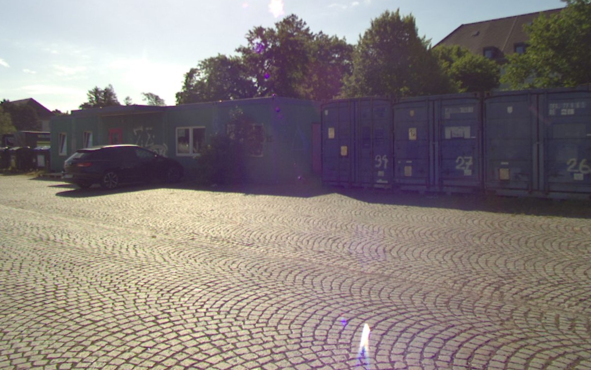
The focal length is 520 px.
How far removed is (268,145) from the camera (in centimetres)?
1798

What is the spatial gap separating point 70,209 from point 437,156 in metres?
9.38

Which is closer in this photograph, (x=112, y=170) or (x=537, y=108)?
(x=537, y=108)

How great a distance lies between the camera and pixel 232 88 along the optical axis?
5023 cm

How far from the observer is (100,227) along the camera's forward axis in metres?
9.72

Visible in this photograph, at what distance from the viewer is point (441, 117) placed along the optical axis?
44.3 feet

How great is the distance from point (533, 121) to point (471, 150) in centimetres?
160

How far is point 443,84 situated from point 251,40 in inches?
734

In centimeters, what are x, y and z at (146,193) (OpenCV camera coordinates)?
(-457, 25, 1581)

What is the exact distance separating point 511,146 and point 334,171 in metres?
5.28

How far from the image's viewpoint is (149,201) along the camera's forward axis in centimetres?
1377

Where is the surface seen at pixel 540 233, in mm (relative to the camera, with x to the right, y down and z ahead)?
(3749, 716, 8079)

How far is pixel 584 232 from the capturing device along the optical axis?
805 cm

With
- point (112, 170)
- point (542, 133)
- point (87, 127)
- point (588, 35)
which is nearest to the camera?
point (542, 133)

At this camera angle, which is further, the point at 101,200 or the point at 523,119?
the point at 101,200

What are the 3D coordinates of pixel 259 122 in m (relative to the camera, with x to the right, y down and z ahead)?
(-1.29, -2.18, 18.20)

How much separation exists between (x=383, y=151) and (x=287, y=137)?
4.63m

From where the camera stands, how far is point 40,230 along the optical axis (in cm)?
912

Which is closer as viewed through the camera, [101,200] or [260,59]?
[101,200]

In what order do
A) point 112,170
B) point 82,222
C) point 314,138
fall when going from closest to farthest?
1. point 82,222
2. point 112,170
3. point 314,138

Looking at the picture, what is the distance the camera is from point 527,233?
26.2 feet

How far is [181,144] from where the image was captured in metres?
22.2

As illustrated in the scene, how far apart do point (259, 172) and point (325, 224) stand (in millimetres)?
8970
